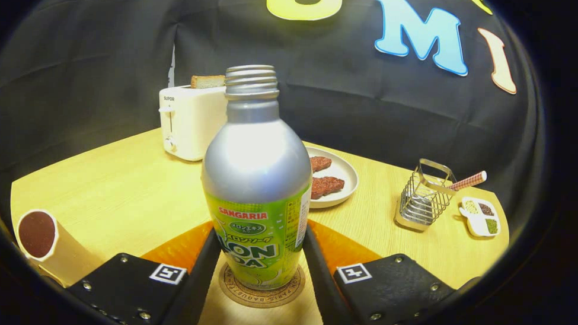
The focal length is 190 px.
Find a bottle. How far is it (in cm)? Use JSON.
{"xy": [255, 165], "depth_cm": 8.5}
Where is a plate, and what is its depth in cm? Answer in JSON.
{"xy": [340, 169], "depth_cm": 36.3}
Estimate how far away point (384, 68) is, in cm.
43.6
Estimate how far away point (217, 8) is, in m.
0.652
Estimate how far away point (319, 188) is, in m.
0.287
